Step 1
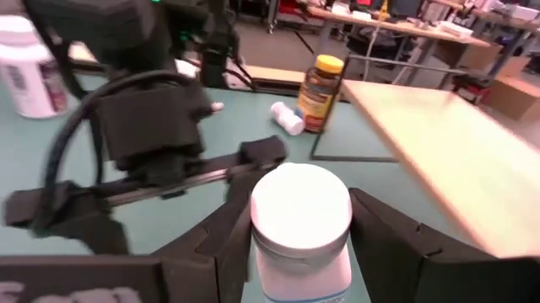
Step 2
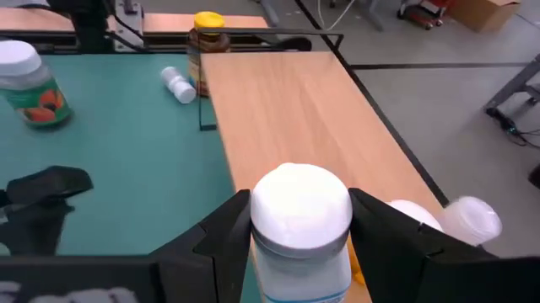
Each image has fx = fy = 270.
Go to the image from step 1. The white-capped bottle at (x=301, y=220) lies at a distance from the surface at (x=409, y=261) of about 1.4 inches.
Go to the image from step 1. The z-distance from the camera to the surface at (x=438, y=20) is 119.8 inches.
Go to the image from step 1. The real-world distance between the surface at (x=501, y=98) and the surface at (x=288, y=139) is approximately 155.2 inches.
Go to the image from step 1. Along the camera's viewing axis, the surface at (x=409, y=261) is 2.5 inches out.
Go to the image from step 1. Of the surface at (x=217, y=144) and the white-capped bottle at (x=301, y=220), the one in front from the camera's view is the white-capped bottle at (x=301, y=220).
